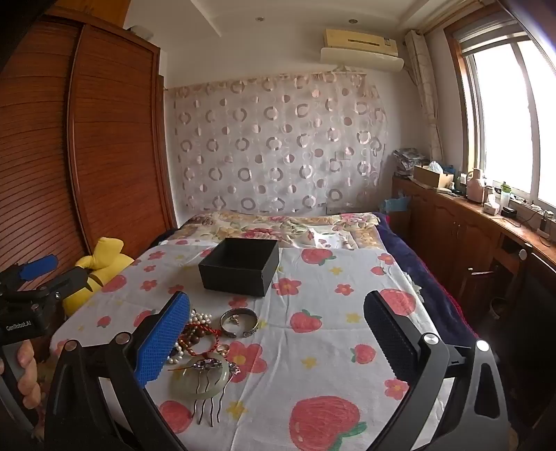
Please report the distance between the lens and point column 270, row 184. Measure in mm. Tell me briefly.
In this image, the depth of point column 270, row 184 is roughly 2200 mm.
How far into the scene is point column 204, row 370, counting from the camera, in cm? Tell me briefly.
The distance from the camera to point column 204, row 370 is 22.7 cm.
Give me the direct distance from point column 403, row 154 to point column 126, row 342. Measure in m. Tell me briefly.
The distance separating point column 403, row 154 and point column 126, row 342 is roughly 2.406 m.
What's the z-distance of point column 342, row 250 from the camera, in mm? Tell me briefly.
The camera is separated from point column 342, row 250 by 517 mm.
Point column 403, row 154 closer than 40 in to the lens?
no
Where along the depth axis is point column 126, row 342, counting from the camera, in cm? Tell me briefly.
In this image, the depth of point column 126, row 342 is roughly 5.8 cm.
